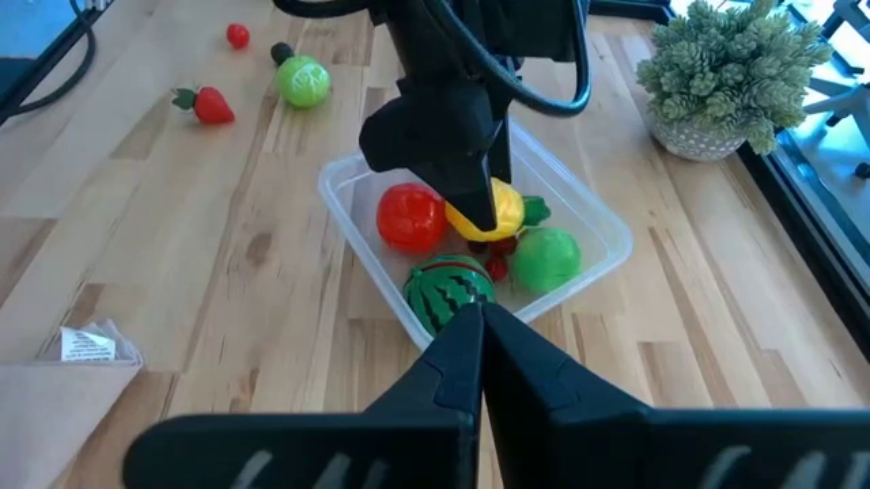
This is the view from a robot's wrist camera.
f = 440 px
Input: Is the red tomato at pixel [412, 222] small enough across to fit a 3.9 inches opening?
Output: Yep
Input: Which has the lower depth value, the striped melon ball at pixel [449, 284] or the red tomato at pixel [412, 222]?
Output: The striped melon ball is nearer.
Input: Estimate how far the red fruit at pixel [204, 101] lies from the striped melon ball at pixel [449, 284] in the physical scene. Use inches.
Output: Best guess: 12.9 inches.
